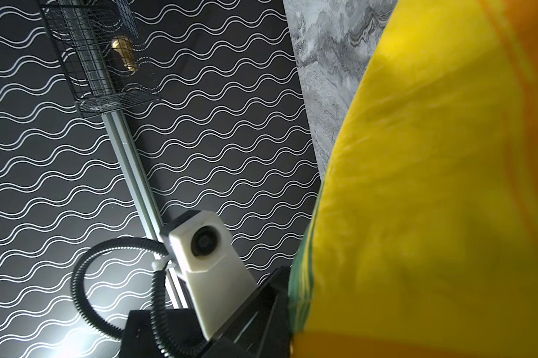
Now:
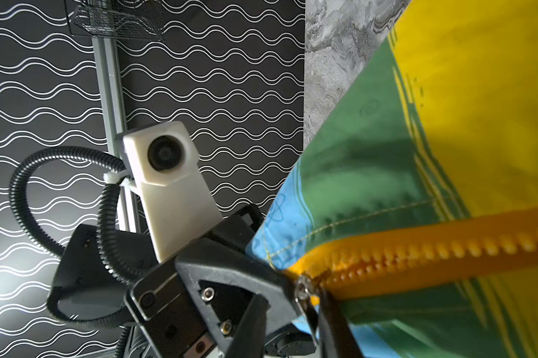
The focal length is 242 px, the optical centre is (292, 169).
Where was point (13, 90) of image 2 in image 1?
[51, 179]
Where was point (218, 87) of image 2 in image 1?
[223, 124]
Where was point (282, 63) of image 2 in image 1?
[278, 82]
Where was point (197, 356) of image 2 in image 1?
out of view
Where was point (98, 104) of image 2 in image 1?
[120, 171]
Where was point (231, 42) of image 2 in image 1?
[224, 78]
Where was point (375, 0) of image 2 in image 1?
[346, 12]
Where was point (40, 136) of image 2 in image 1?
[81, 212]
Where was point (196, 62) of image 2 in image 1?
[197, 106]
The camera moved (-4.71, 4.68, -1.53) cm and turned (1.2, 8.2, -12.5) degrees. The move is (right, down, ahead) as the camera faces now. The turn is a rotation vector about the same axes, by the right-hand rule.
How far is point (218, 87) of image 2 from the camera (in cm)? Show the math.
In image 1: (223, 124)
Lens distortion: small, but non-square pixels can throw off triangulation
Depth ~ 54.4 cm
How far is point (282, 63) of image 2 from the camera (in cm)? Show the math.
In image 1: (278, 82)
Lens distortion: small, but non-square pixels can throw off triangulation
Depth ~ 57.6 cm
